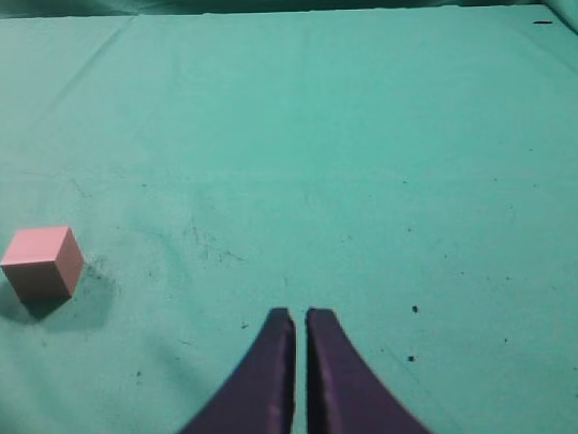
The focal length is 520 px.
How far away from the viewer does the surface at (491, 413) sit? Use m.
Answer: 0.241 m
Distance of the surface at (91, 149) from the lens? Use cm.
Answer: 44.2 cm
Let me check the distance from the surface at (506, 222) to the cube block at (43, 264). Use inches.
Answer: 11.0 in
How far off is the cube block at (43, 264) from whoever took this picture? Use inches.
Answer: 11.7 in
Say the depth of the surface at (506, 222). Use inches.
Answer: 13.2 in
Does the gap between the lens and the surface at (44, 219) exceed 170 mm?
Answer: yes
